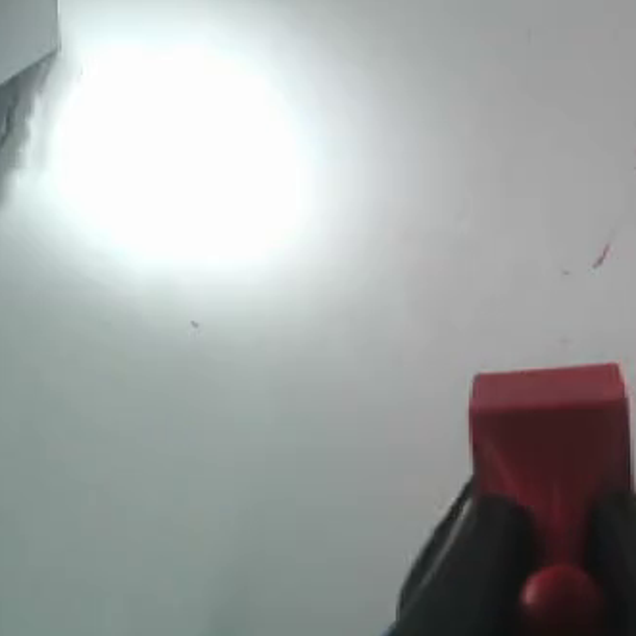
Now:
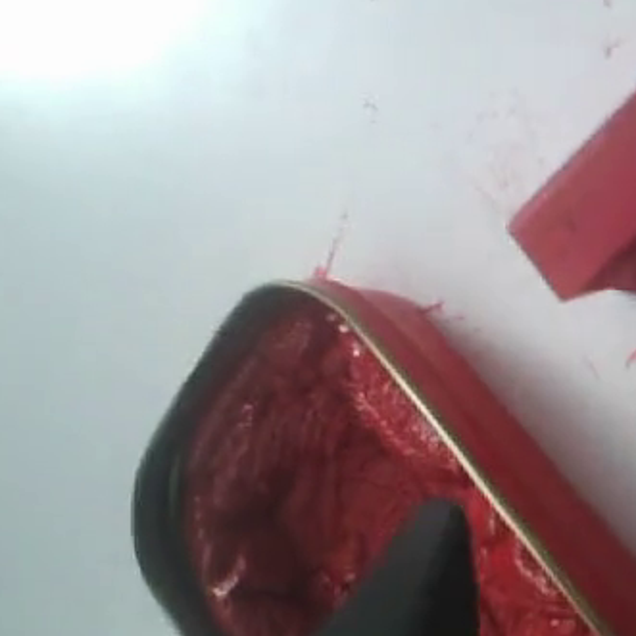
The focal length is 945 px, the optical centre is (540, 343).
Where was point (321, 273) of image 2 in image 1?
hidden
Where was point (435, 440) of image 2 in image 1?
hidden
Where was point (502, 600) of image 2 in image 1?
out of view
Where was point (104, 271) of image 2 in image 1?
[370, 456]
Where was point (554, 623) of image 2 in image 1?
out of view
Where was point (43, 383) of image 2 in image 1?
[318, 537]
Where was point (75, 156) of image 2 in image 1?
[355, 378]
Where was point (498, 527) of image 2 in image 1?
out of view
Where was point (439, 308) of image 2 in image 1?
hidden
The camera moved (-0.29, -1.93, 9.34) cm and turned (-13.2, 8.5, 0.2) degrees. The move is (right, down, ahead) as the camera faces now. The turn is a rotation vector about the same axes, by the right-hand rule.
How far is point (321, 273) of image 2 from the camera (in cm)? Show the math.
Same point in image 1: hidden, so can't triangulate
Estimated depth ≈ 20.2 cm
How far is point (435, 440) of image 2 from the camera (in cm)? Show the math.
Same point in image 1: hidden, so can't triangulate
Estimated depth ≈ 16.9 cm
